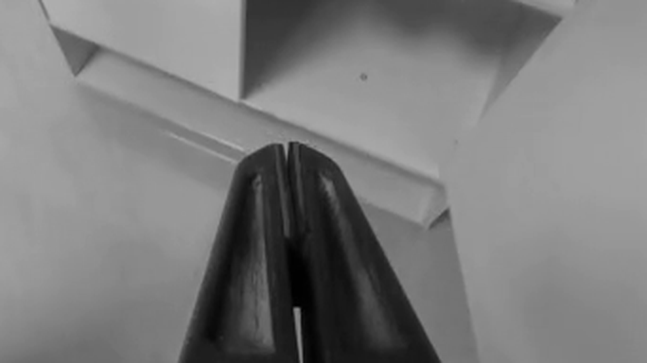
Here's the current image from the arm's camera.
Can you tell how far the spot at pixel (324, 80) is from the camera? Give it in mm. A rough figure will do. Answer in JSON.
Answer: {"answer_mm": 767}
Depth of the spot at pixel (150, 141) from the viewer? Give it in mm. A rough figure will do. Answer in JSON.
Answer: {"answer_mm": 848}
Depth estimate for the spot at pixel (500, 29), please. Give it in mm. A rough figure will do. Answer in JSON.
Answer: {"answer_mm": 811}
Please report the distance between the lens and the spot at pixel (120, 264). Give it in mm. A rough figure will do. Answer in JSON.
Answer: {"answer_mm": 793}
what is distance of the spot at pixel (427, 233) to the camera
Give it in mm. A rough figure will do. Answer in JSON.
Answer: {"answer_mm": 861}
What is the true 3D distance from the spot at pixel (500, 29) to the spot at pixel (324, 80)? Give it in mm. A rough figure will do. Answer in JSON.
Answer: {"answer_mm": 231}
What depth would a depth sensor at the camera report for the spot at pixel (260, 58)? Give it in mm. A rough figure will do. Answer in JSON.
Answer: {"answer_mm": 775}
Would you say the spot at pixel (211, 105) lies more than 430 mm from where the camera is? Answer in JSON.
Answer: {"answer": true}
